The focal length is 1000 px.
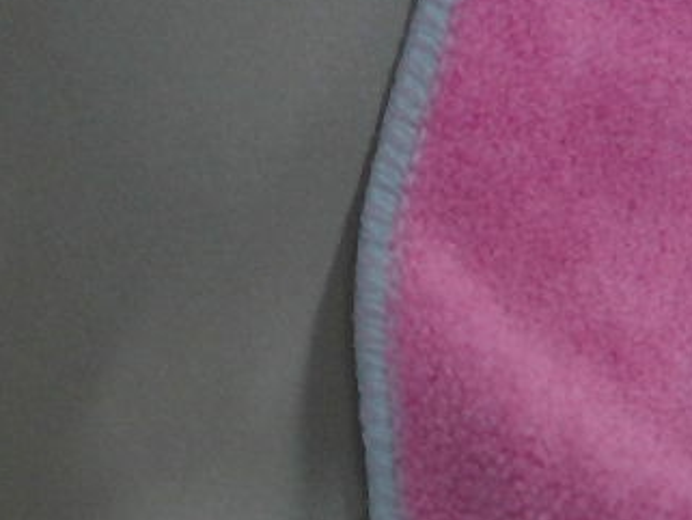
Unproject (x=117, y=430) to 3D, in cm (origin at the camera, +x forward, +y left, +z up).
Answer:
(16.0, 3.6, -2.7)

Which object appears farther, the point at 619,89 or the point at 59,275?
the point at 619,89

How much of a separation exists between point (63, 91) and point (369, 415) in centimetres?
7.1

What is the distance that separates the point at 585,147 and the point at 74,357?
0.096 m

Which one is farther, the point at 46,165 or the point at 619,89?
the point at 619,89

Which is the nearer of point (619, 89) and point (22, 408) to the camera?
point (22, 408)

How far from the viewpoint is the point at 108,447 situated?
159mm

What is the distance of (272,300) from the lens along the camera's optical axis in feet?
0.548

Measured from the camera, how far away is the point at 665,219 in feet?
0.615

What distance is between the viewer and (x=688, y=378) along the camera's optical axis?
0.615ft

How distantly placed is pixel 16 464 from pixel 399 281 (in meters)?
0.067

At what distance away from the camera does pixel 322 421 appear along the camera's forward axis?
17.1 centimetres

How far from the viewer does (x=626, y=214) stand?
7.29 inches

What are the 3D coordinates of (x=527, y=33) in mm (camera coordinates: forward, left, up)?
(178, -32, 40)

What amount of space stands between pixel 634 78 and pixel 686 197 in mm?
25

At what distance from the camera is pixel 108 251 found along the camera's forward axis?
0.158 meters

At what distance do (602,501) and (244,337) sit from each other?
6.7 cm

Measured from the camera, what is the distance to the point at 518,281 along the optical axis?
0.177m

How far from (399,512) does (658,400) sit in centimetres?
5.4

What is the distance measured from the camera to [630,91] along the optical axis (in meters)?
0.183

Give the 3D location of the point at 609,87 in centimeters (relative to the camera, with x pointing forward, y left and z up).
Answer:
(18.2, -4.8, 3.2)
